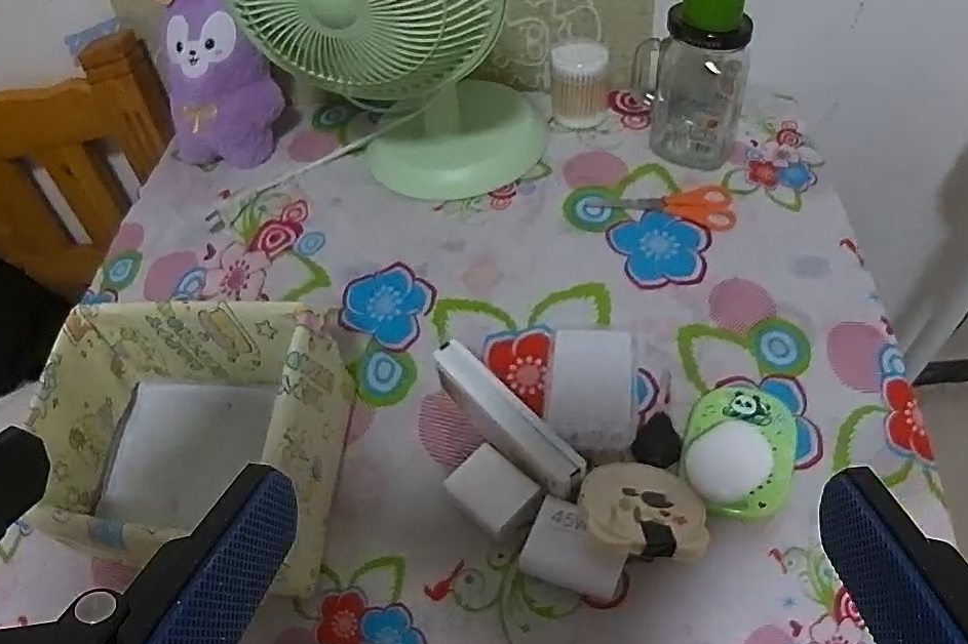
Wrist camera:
Suppose the camera were aimed squarely at the green panda toy. Which way, right or left, should it pan to center the white block at (x=490, y=489)? Answer: left
If I flick the green panda toy sideways toward whichever left-or-right border of the image is farthest, does it go right or left? Answer: left
